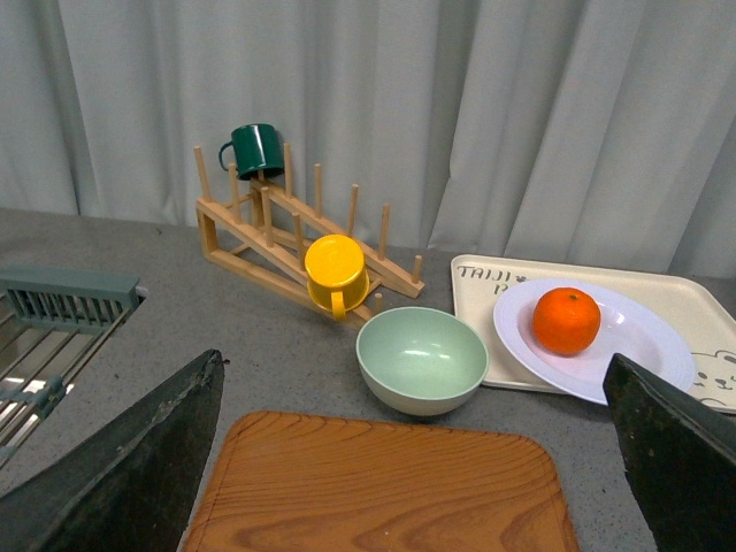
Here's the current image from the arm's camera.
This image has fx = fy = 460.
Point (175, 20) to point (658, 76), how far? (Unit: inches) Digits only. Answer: 25.6
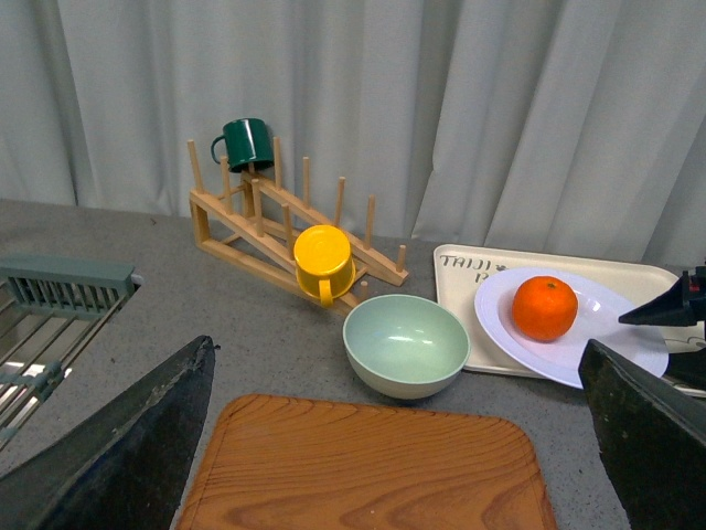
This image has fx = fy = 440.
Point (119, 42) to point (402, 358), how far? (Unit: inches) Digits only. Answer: 23.7
